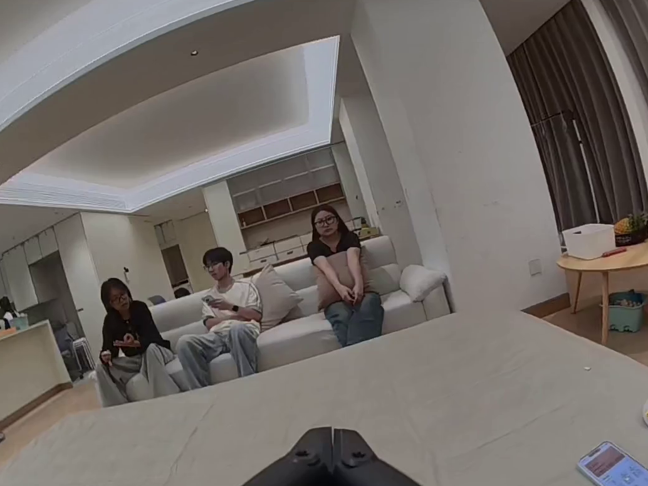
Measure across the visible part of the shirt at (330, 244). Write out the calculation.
Actual span ≈ 37.7 cm
Edge pixels: (307, 251), (358, 237)
Span in pixels = sqrt((358 - 307)^2 + (251 - 237)^2) = 53 px
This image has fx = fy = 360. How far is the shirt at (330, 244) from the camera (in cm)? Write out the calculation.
Depth = focal length * actual span / span in pixels = 360 * 37.7 / 53 = 256.1 cm
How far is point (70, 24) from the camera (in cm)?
143.9
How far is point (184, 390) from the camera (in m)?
2.229
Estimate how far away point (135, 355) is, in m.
2.308
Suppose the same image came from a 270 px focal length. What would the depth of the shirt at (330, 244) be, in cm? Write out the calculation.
Depth = focal length * actual span / span in pixels = 270 * 37.7 / 53 = 192.1 cm
